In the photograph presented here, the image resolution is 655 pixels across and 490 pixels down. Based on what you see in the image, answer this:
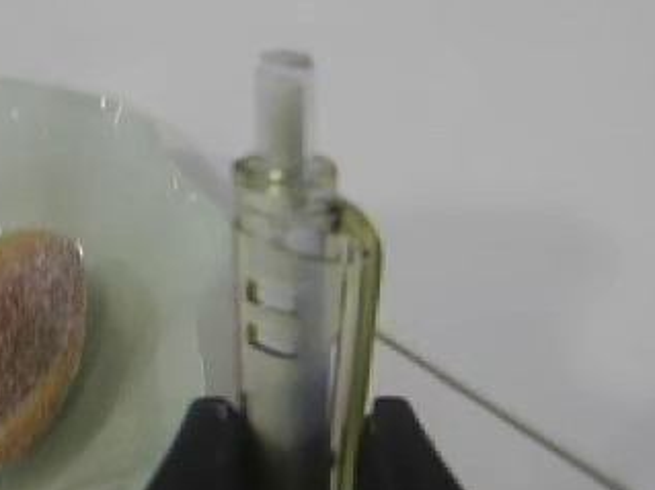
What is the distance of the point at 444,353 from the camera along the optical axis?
385 mm

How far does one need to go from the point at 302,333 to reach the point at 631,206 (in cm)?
34.1

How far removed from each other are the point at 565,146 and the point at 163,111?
18.3cm

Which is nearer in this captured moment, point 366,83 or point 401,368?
point 401,368

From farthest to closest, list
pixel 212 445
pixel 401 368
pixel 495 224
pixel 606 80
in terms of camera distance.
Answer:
1. pixel 606 80
2. pixel 495 224
3. pixel 401 368
4. pixel 212 445

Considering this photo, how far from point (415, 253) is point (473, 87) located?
3.81 inches

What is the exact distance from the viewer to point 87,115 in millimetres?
404

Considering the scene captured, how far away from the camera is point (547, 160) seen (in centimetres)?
43.5

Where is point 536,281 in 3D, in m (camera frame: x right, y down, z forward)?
(0.082, 0.014, 0.400)

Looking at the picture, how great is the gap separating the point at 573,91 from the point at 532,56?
0.093ft

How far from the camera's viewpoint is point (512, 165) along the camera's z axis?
0.435m

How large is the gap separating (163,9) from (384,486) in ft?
1.469

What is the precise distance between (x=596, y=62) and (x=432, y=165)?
0.097 metres

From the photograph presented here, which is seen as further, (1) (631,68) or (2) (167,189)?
(1) (631,68)

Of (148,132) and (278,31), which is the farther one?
(278,31)

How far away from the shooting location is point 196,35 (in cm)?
49.7

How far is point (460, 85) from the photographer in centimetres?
46.5

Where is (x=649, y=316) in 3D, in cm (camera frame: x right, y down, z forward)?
(12.2, 2.7, 38.8)

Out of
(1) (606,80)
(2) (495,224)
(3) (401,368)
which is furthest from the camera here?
(1) (606,80)

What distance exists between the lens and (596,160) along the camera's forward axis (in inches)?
17.07

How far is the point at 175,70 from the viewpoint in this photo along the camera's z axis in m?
0.484

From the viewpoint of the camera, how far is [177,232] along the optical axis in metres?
0.377

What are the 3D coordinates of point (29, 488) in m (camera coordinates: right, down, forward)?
(-0.106, 0.086, 0.359)
